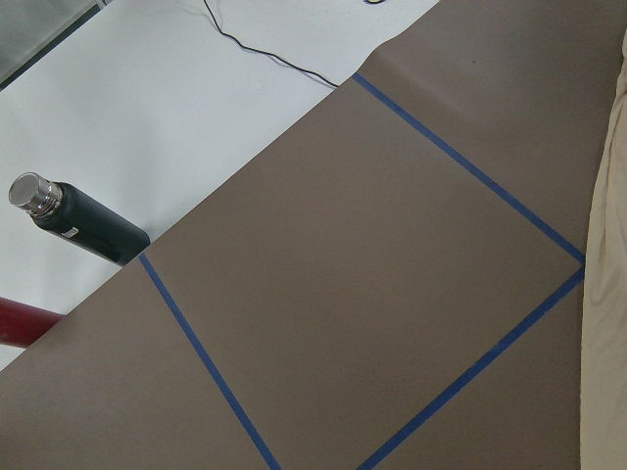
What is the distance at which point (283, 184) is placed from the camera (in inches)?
24.72

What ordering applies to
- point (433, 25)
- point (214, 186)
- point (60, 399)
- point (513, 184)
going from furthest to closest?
point (214, 186), point (433, 25), point (60, 399), point (513, 184)

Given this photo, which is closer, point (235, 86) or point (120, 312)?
point (120, 312)

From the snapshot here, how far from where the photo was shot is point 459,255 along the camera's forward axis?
0.53 m

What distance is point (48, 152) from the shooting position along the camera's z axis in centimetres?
92.4

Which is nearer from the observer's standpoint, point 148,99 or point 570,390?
point 570,390

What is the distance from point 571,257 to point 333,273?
26.7 cm

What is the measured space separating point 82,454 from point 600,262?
2.106 ft

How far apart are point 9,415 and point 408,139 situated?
0.65 meters

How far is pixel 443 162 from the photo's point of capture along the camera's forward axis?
0.58m

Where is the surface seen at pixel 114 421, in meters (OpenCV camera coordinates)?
(-0.248, 0.228, 0.565)

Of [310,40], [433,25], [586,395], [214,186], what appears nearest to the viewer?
[586,395]

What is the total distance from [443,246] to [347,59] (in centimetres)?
43.7

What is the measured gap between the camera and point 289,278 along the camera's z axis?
575 millimetres

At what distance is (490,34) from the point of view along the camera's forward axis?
0.63 metres

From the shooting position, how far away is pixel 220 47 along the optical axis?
90.6cm

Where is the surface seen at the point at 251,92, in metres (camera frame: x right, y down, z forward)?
(-0.116, -0.269, 0.843)

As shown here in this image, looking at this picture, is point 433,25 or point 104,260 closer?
point 433,25

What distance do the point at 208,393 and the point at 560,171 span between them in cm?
49.5

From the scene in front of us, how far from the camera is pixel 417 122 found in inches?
23.98

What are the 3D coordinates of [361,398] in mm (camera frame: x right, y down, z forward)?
(53, 177, 502)

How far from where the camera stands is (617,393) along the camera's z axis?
1.441ft

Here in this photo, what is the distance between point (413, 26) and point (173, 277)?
498mm
